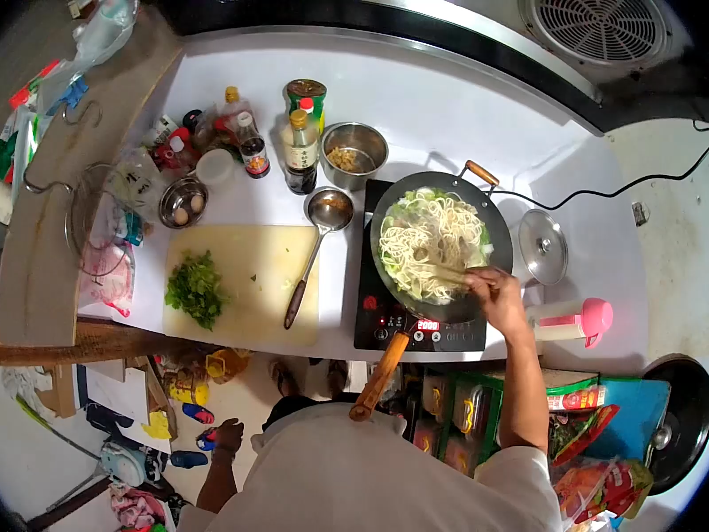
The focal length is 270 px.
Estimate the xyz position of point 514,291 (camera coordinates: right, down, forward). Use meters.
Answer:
(0.249, 0.039, 0.371)

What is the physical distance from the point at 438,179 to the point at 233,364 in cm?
118.1

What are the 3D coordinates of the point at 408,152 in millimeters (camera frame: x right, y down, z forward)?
(170, -352, 788)

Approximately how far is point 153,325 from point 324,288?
485mm

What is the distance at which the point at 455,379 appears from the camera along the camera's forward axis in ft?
2.594

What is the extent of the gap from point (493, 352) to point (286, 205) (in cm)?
71.6

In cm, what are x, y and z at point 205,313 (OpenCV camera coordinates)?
(-35.2, 11.2, 57.0)

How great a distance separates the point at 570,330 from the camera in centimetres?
52.0

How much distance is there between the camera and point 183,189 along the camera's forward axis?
63.7 centimetres

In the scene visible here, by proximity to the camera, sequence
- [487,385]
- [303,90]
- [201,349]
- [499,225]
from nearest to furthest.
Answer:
[303,90] → [499,225] → [487,385] → [201,349]

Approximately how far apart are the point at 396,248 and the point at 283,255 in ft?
0.912

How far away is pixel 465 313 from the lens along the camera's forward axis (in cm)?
60.0

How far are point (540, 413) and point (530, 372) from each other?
74mm

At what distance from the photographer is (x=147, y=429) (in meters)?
0.908

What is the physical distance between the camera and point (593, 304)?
0.450 m

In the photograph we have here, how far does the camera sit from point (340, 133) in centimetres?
64.2

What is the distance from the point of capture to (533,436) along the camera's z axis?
28.8cm

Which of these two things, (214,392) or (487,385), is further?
(214,392)

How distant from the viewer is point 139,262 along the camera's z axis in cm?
59.8

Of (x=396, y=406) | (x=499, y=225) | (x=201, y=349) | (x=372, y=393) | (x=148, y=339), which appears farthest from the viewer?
(x=396, y=406)

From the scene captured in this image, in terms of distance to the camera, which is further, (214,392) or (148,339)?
(214,392)

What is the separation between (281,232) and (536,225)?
73.1cm

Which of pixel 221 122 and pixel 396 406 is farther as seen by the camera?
pixel 396 406
